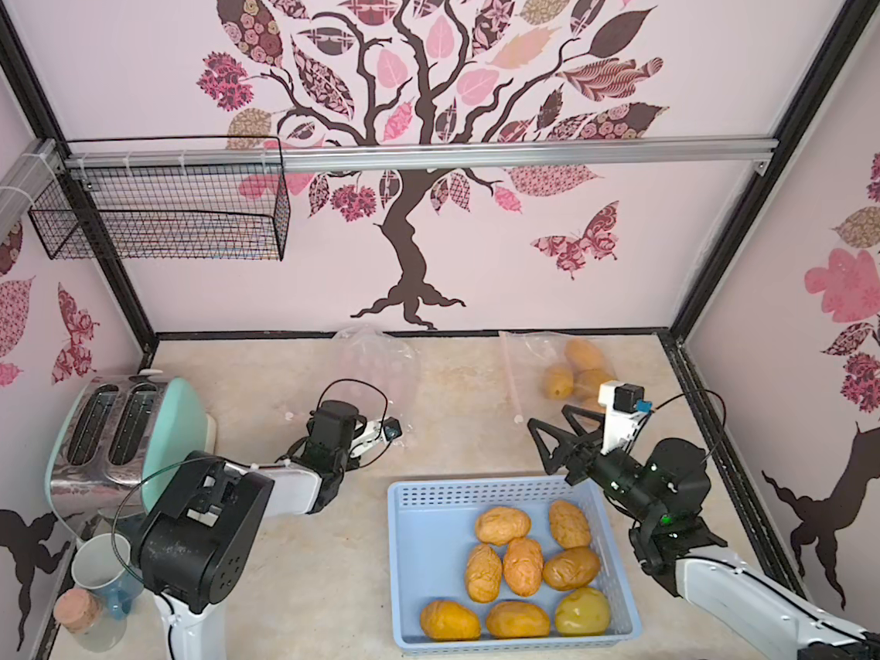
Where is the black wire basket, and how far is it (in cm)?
(225, 212), 80.3 cm
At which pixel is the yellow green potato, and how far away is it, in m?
(584, 607), 0.822 m
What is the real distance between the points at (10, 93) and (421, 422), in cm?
83.9
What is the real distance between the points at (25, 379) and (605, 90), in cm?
100.5
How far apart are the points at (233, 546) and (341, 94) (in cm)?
71.3
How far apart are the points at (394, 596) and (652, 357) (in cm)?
78.0
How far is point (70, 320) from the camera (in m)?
0.993
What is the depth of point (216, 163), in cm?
91.2
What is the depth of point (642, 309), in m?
1.236
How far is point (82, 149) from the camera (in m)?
0.934
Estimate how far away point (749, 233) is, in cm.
104.6
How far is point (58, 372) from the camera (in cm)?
95.9
